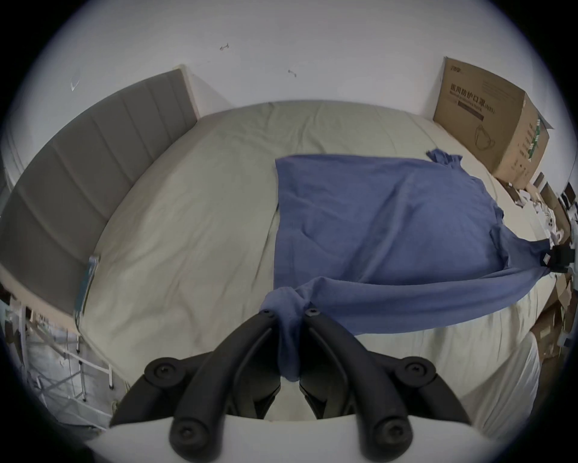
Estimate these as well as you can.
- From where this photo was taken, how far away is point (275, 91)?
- 72.6 centimeters
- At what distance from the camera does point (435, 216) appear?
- 22.9 centimeters
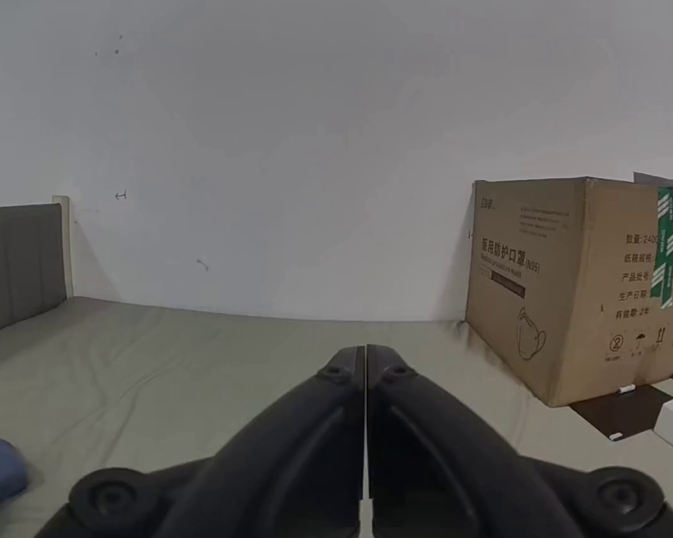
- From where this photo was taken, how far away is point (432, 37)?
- 104.0 centimeters
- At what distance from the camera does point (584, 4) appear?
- 97.0 centimeters
